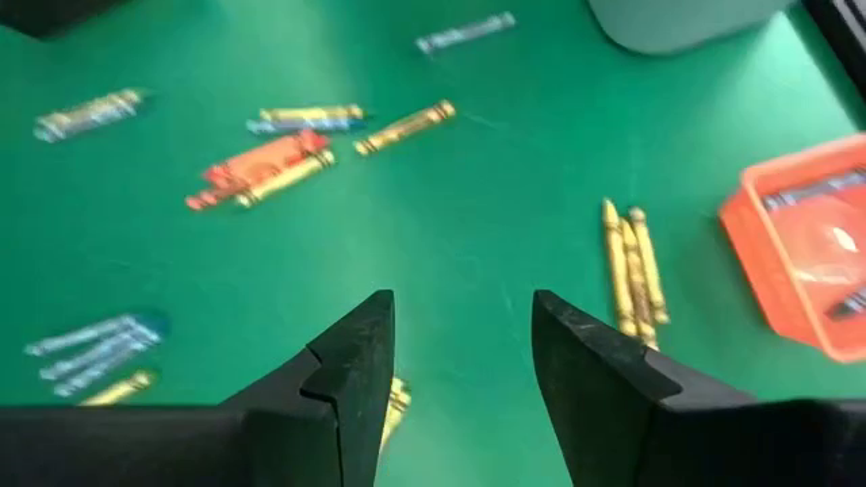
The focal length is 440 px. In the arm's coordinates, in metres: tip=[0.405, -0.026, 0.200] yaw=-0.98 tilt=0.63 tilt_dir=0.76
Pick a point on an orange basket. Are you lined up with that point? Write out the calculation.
Orange basket: at (799, 242)
Spot straight below the gripper: (480, 343)
Error right in the image ≈ 0.216 m
Error up in the image ≈ 0.066 m
Image right, in the arm's axes = (cos(yaw), sin(yaw)) = (cos(-0.98), sin(-0.98)) = (0.557, -0.830)
Image up, in the arm's axes = (-sin(yaw), cos(yaw)) = (0.830, 0.557)
Move = error right × image right + error up × image up = 0.216 × (0.557, -0.830) + 0.066 × (0.830, 0.557) = (0.175, -0.143) m
New position = tip + move = (0.405, -0.026) + (0.175, -0.143) = (0.580, -0.169) m
Distance to move = √(0.175² + (-0.143)²) = 0.226 m
Lined up (within 0.02 m)? 0.226 ≥ 0.02, so no
